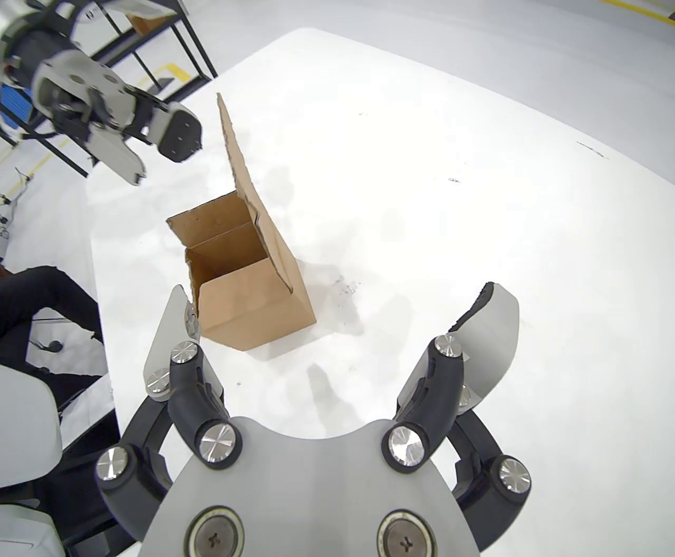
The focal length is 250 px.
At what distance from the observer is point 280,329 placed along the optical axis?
0.753 ft

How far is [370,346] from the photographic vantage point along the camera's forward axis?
0.223 meters

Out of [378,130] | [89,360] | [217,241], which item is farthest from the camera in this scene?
[89,360]

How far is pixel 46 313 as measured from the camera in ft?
4.392

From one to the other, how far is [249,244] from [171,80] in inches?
131.61

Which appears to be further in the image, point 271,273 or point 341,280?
point 341,280

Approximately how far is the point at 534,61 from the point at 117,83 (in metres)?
1.860

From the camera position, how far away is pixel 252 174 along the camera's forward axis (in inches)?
14.56

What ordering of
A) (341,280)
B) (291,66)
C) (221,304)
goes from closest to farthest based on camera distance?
(221,304)
(341,280)
(291,66)

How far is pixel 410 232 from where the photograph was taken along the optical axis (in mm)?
260

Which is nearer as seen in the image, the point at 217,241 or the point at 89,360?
the point at 217,241

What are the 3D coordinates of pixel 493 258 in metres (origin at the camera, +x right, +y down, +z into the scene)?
(0.159, -0.011, 0.224)

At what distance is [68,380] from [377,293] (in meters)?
0.936

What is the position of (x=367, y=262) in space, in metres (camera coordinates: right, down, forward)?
(0.047, -0.009, 0.259)

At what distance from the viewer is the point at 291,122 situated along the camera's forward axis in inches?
15.78

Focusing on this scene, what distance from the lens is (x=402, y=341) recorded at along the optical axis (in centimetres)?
21.7

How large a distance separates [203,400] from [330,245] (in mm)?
221

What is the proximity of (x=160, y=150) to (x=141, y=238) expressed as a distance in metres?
0.159

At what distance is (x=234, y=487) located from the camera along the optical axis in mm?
52

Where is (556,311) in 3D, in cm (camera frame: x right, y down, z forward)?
(19.3, 3.3, 19.1)

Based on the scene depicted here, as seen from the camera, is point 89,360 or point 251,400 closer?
point 251,400

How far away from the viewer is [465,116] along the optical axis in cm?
30.6

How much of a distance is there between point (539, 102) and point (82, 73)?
1604 mm
